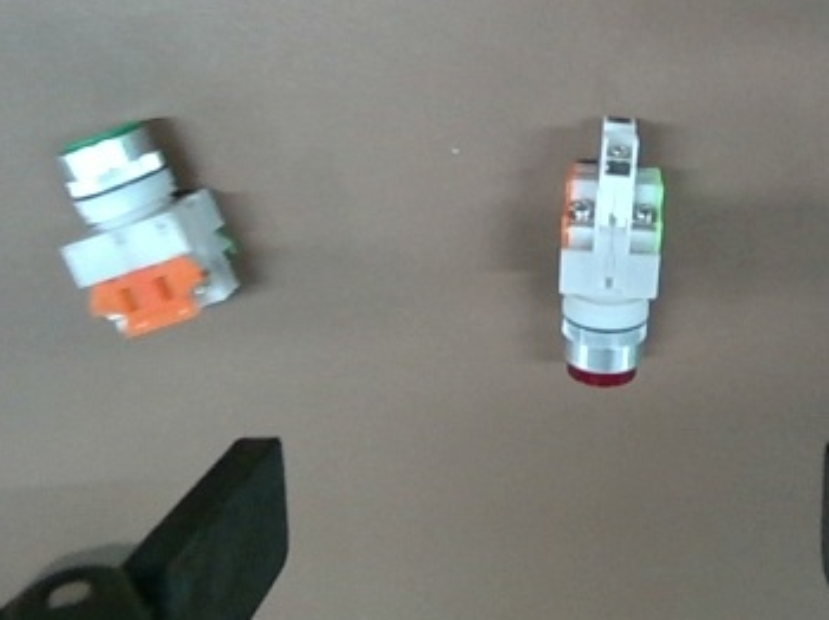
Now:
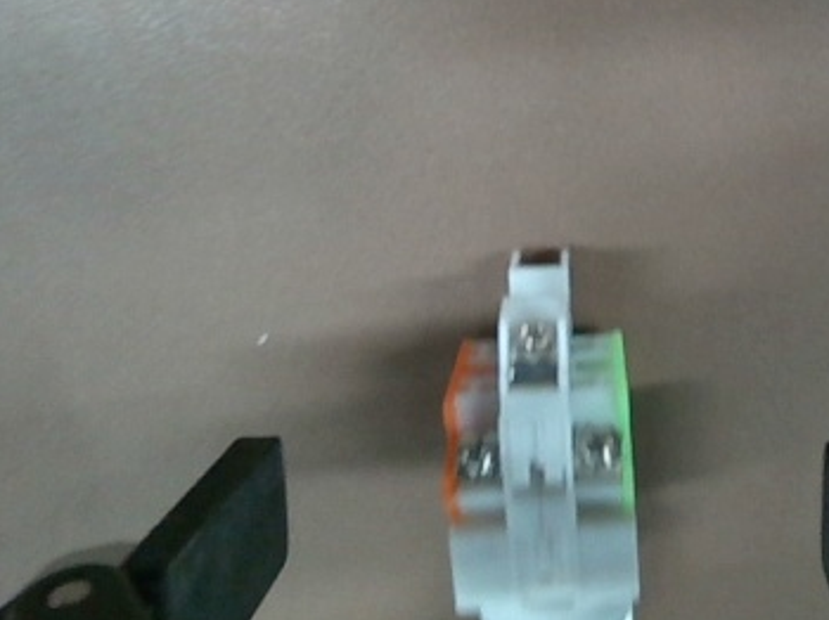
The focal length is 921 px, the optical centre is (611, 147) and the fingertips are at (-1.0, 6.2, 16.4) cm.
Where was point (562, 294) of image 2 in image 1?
[633, 138]
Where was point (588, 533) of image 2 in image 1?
[635, 257]
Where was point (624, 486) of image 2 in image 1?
[656, 235]
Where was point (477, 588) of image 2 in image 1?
[571, 282]
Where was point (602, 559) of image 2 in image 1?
[640, 273]
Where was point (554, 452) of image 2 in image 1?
[623, 212]
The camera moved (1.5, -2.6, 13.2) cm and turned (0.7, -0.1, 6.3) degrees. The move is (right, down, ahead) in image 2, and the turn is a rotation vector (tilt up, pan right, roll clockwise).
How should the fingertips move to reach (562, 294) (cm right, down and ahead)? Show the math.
In image 1: (633, 138)
Lens distortion: small
Without the rotation = (633, 138) rotated by (-0.7, 0.1, -6.3) degrees = (634, 147)
Disparity in y = 147 - 294 = -147 px
Pixels from centre = 147 - 147 = 0 px
Depth = (focal length * move down - pixels from centre * move ahead) / disparity = (921 * (-2.6) - 0 * 13.2) / (-147) = (-2394.6 - 0) / (-147) = -2394.6 / (-147) = 16.3 cm
Right of the camera = (x - centre x) * depth / focal length = (562 - 611) * 16.3 / 921 = -0.9 cm
Down from the camera = (y - centre y) * depth / focal length = (294 - 147) * 16.3 / 921 = 2.6 cm
From the fingertips = (right, down, depth) - fingertips = (-0.9, 2.6, 16.3) - (-1.0, 6.2, 16.4) = (0.1, -3.6, -0.1) cm
Is that point where the fingertips would close? no
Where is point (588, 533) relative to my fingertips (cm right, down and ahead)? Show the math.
In image 1: (635, 257)
Lens distortion: small
Without the rotation = (635, 257) rotated by (-0.7, 0.1, -6.3) degrees = (649, 265)
Disparity in y = 265 - 533 = -268 px
Pixels from centre = 265 - 147 = 118 px
Depth = (focal length * move down - pixels from centre * move ahead) / disparity = (921 * (-2.6) - 118 * 13.2) / (-268) = (-2394.6 - 1557.6) / (-268) = -3952.2 / (-268) = 14.7 cm
Right of the camera = (x - centre x) * depth / focal length = (588 - 611) * 14.7 / 921 = -0.4 cm
Down from the camera = (y - centre y) * depth / focal length = (533 - 147) * 14.7 / 921 = 6.2 cm
From the fingertips = (right, down, depth) - fingertips = (-0.4, 6.2, 14.7) - (-1.0, 6.2, 16.4) = (0.6, 0.0, -1.7) cm
Is that point where the fingertips would close? yes
